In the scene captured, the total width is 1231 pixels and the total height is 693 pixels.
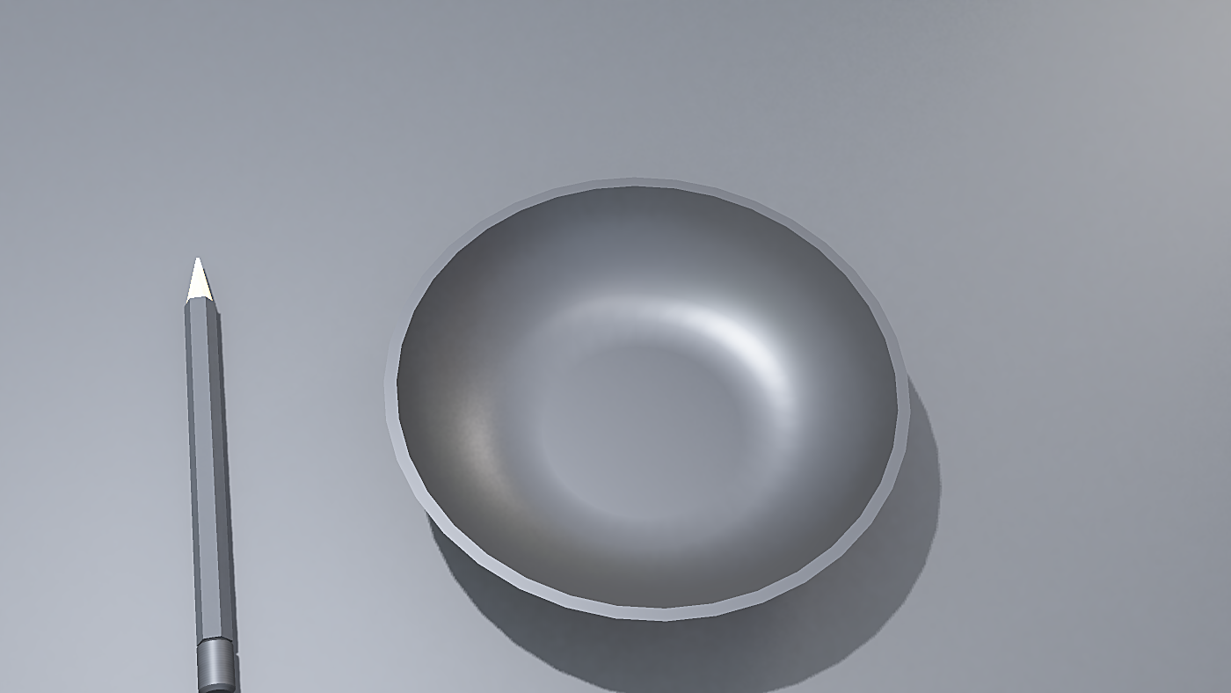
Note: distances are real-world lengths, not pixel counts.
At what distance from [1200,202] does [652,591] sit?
8.29 inches

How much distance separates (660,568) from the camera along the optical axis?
36.0cm

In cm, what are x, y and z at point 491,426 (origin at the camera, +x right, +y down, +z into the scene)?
(-3.1, 2.0, 38.1)

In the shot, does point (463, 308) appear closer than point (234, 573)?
No

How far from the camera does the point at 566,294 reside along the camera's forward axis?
0.402 meters

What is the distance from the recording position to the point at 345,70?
0.455 meters

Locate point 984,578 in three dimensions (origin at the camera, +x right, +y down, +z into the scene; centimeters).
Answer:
(9.0, 5.6, 37.0)

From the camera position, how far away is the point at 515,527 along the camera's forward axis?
36.2 centimetres

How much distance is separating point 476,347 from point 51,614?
0.119 m

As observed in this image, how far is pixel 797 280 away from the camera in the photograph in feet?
1.296

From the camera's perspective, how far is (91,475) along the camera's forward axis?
374 mm

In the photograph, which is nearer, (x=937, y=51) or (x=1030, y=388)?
(x=1030, y=388)

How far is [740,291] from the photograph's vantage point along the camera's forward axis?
40.2cm

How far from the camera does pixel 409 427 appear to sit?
358mm

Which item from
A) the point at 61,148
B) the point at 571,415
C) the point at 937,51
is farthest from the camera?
the point at 937,51

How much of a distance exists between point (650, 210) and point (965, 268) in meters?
0.092

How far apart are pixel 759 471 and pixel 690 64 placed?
0.145 meters
